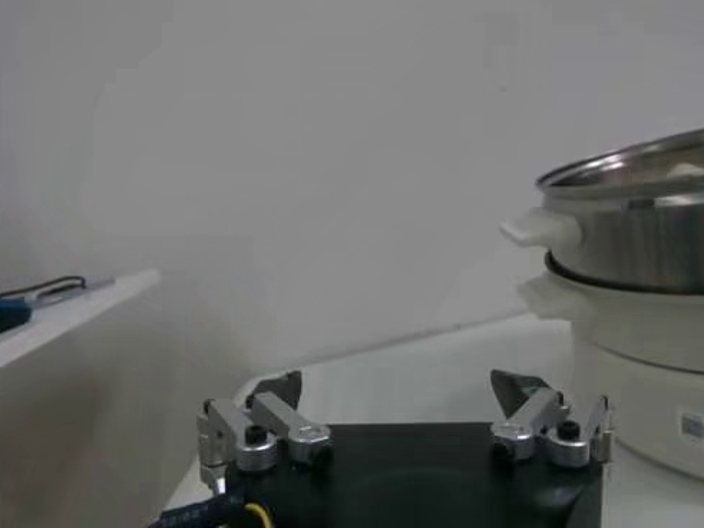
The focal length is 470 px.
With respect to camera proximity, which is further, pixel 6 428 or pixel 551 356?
pixel 6 428

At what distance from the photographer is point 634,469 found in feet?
1.139

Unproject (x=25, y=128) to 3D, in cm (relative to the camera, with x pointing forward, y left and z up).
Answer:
(70.1, 47.4, 19.6)

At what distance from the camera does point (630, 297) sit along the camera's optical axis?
1.010 feet

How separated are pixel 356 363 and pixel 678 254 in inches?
19.16

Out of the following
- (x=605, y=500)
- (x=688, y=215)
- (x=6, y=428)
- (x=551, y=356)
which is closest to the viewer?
(x=688, y=215)

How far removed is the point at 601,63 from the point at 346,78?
35.3 cm

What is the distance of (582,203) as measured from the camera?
322 mm

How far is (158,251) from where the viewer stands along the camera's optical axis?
0.729 m

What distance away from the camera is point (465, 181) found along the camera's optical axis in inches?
26.73

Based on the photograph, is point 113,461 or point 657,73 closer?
point 657,73

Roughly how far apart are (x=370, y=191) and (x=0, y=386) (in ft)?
2.268

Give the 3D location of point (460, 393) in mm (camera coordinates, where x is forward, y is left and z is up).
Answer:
(531, -125, -148)

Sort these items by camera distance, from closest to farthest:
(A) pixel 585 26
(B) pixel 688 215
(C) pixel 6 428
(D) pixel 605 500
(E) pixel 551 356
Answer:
(B) pixel 688 215 → (D) pixel 605 500 → (E) pixel 551 356 → (A) pixel 585 26 → (C) pixel 6 428

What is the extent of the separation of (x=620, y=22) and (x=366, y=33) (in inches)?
13.57

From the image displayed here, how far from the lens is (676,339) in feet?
0.968

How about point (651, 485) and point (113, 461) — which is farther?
point (113, 461)

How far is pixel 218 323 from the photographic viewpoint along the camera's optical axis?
2.456 ft

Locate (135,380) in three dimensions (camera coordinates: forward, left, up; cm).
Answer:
(77.9, 35.3, -19.1)

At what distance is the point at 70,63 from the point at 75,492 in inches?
27.75

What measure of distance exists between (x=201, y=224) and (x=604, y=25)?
24.91 inches

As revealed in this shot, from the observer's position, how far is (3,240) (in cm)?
73.9

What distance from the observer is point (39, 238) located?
735mm
